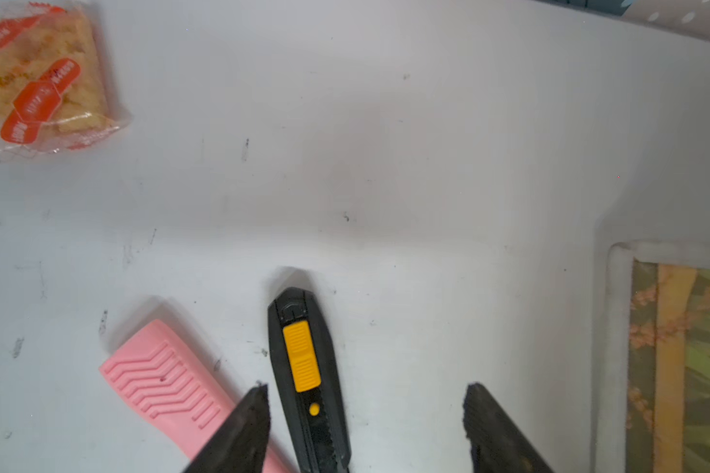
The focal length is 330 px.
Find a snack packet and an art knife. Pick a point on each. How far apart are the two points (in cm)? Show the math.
Snack packet: at (46, 78), depth: about 17.3 cm
Art knife: at (310, 394), depth: about 17.0 cm
Difference in the image plane: about 21.1 cm
Depth difference = 17.3 - 17.0 = 0.3 cm
Straight-line distance = sqrt(difference in the image plane^2 + depth difference^2) = sqrt(21.1^2 + 0.3^2) = 21.1 cm
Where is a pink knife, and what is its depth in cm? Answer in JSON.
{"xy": [167, 384], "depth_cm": 15.9}
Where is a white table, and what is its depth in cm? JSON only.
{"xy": [402, 133], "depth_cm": 21.7}
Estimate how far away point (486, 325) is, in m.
0.201
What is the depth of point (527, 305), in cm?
20.7
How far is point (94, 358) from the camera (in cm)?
16.9
